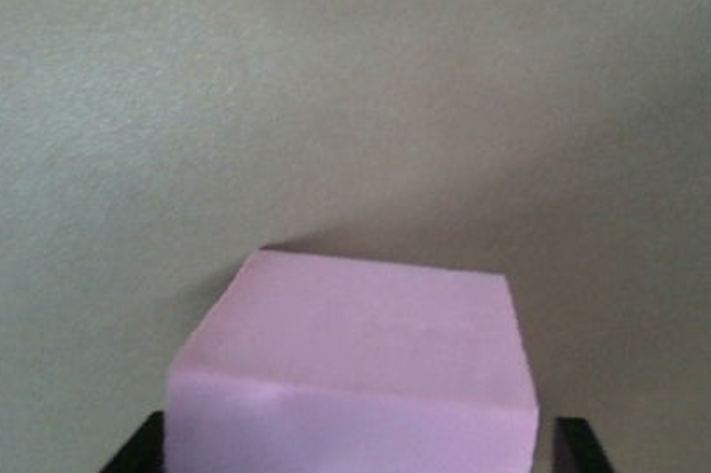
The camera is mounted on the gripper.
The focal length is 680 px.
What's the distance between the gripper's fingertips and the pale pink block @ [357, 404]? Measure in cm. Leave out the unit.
6.5

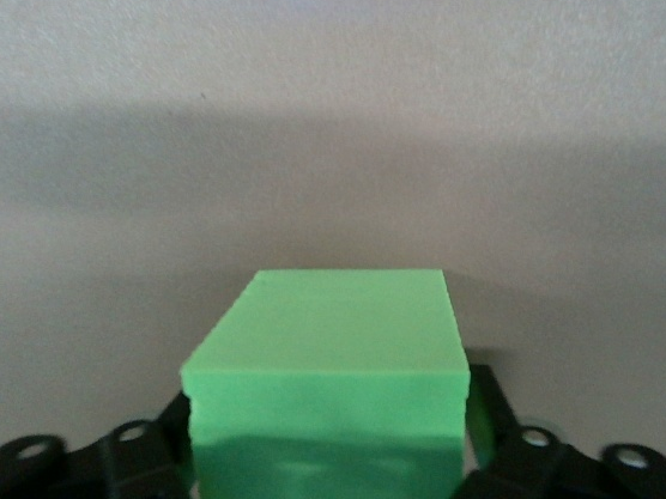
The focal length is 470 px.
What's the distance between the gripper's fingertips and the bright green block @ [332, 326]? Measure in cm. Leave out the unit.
6.2

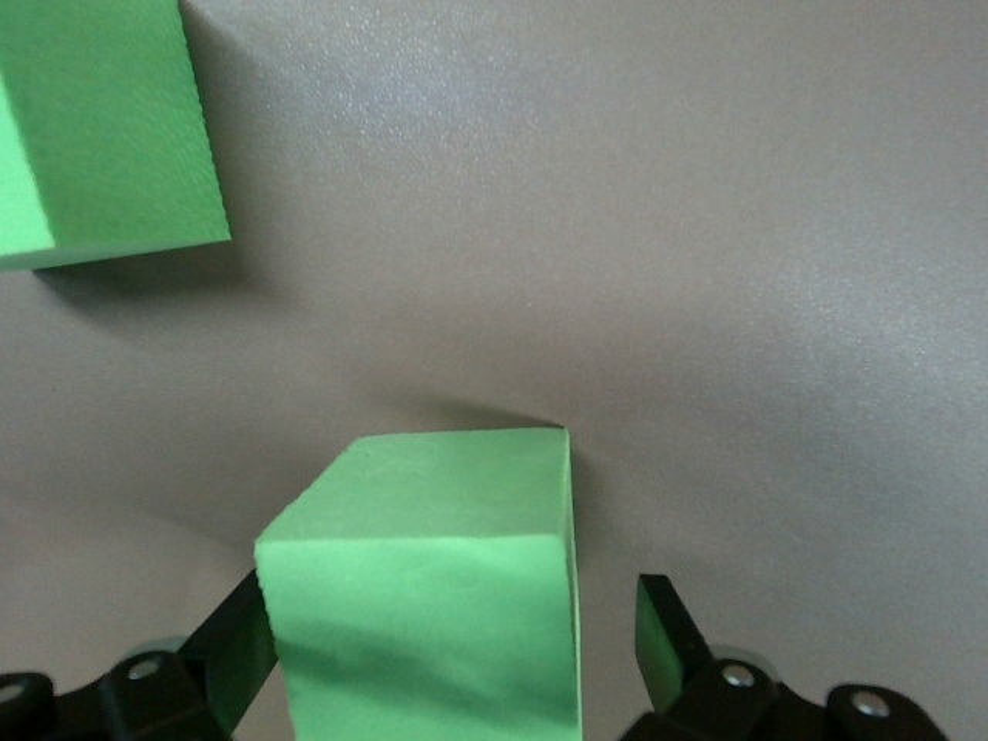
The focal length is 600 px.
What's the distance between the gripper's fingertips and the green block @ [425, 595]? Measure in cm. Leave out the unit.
5.7

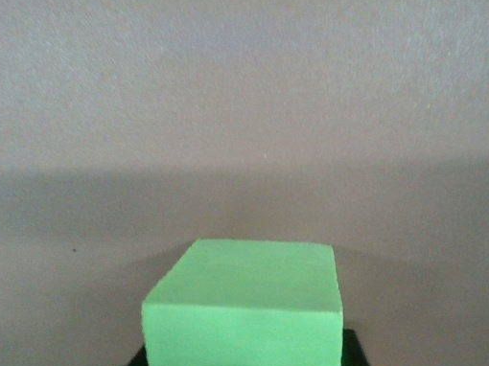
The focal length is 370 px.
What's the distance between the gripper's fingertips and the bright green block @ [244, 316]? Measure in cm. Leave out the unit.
6.5

